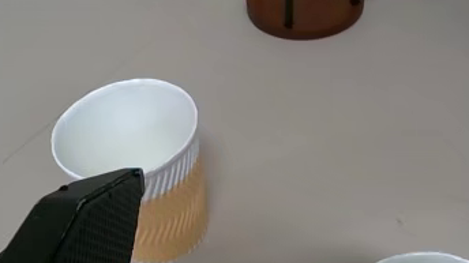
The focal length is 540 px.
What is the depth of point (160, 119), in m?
0.286
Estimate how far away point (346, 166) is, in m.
0.334
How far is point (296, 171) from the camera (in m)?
0.336
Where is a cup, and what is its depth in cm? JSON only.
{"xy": [138, 123], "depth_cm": 28.7}
